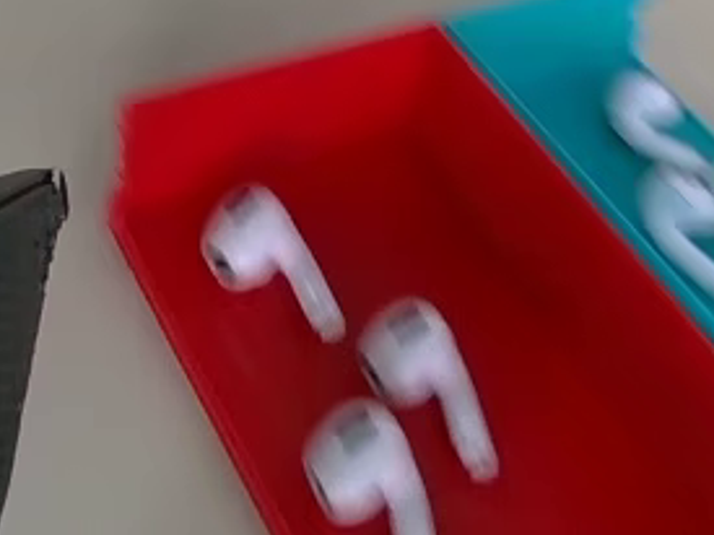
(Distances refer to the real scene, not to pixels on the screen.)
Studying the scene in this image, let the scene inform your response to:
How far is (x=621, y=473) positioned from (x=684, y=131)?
112mm

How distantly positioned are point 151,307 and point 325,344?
4.1 centimetres

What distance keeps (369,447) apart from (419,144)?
0.315ft

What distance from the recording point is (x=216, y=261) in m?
0.243

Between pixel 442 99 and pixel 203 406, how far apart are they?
0.098 metres

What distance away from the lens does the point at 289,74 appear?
0.243 meters

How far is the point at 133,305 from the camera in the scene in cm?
24.0

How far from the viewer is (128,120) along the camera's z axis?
0.230 m

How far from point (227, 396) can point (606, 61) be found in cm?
16.2

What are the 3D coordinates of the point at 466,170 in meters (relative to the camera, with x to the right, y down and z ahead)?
(0.028, -0.025, 0.264)

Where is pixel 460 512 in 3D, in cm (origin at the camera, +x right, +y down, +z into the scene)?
(2.2, 5.1, 22.1)

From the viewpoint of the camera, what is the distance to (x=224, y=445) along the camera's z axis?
22.2 centimetres

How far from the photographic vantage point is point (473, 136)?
25.6cm

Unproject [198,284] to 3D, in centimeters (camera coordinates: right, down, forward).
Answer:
(-3.7, 0.4, 24.5)

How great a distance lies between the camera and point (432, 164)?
0.900 ft

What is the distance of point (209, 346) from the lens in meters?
0.236

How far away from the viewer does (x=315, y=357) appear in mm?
239

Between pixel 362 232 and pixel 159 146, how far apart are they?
0.055 metres
